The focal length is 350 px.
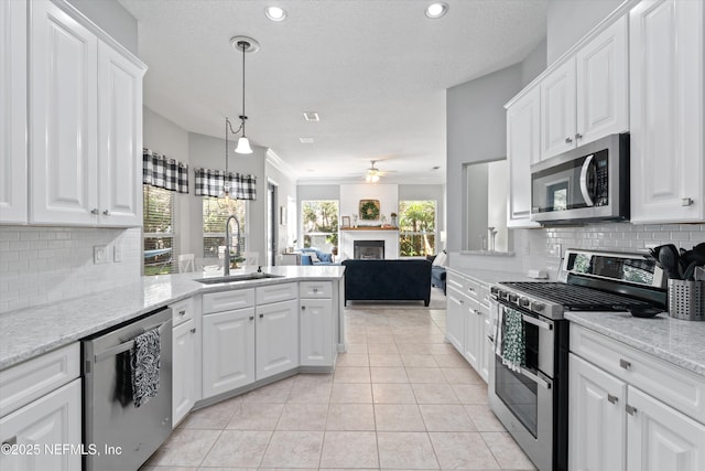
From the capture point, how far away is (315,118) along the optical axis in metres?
4.88

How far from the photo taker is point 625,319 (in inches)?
57.6

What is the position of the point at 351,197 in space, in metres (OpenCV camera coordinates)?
(-0.02, -1.05, 9.80)

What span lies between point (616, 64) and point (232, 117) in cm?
439

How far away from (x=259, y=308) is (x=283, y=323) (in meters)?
0.28

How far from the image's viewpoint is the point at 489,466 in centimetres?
184

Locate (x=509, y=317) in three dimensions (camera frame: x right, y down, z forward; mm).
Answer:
(903, 469, 2018)

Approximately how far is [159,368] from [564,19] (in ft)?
10.9

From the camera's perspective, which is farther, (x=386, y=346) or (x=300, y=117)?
(x=300, y=117)

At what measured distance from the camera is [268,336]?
2.71m

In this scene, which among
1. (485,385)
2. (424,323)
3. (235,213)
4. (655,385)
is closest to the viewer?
(655,385)

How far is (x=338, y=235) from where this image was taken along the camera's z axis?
986cm

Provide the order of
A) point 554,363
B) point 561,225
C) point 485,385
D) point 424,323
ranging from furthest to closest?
point 424,323 > point 485,385 > point 561,225 > point 554,363

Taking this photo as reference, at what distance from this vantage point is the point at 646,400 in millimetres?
1190

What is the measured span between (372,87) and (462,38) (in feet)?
3.87

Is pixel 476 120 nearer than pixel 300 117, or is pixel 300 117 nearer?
pixel 476 120

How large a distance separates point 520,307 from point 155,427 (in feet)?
6.65

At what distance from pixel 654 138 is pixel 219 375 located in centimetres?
277

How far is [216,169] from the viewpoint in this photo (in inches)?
232

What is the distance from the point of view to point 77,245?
2033mm

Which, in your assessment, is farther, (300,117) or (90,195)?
(300,117)

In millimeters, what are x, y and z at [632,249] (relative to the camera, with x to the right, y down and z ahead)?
(1511, 77, 1891)

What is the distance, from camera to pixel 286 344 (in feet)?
9.39
